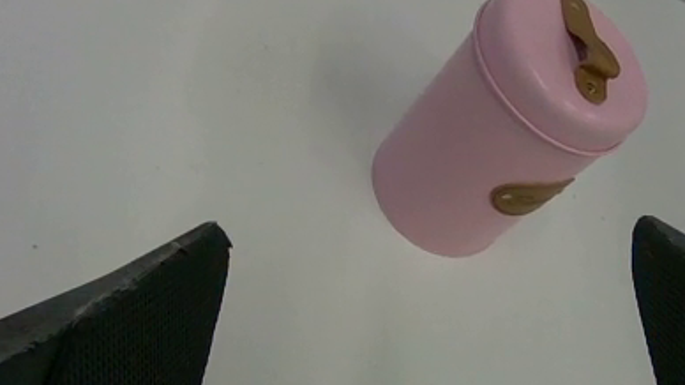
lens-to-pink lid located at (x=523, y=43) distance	35.6 cm
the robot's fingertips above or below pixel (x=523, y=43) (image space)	below
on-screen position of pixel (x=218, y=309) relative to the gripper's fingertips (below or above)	below
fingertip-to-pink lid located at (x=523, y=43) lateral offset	right by 5.0 cm
